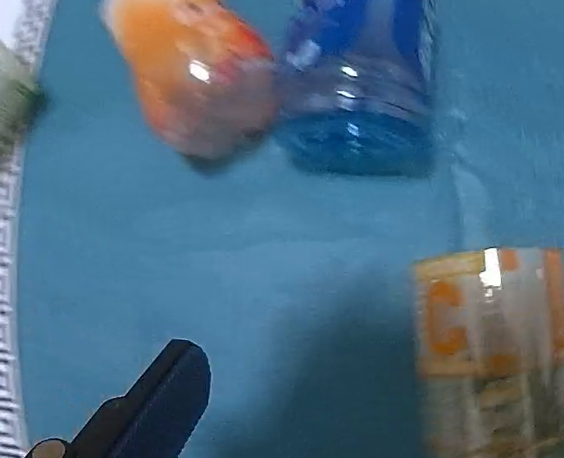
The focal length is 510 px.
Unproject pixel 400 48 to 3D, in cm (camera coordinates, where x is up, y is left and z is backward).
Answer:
(6.8, -4.2, -17.7)

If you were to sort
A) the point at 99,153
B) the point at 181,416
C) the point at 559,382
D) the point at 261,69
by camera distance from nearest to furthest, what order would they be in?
the point at 181,416 < the point at 559,382 < the point at 261,69 < the point at 99,153

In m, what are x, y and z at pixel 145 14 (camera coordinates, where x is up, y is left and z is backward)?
(0.089, 0.063, -0.199)

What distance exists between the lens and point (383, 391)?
0.208m

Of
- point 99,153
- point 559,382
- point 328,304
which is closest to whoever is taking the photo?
point 559,382

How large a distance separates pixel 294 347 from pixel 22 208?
163mm

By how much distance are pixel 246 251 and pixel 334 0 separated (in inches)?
4.48

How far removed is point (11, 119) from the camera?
251 mm

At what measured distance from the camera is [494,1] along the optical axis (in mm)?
238

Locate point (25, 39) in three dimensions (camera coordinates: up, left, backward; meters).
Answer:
(0.111, 0.170, -0.274)

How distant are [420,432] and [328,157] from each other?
0.127 metres

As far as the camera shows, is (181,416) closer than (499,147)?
Yes

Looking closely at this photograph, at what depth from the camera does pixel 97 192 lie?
245 mm

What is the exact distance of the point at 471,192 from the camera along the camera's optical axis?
219 mm

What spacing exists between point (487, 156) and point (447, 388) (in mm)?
117

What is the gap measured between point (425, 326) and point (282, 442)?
8.8cm

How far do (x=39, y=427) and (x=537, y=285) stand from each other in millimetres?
241

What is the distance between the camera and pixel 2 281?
24.4cm

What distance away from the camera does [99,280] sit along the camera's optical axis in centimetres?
23.6

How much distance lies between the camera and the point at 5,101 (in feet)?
0.757

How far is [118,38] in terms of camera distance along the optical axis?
21.3cm

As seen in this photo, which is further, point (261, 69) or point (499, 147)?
point (499, 147)
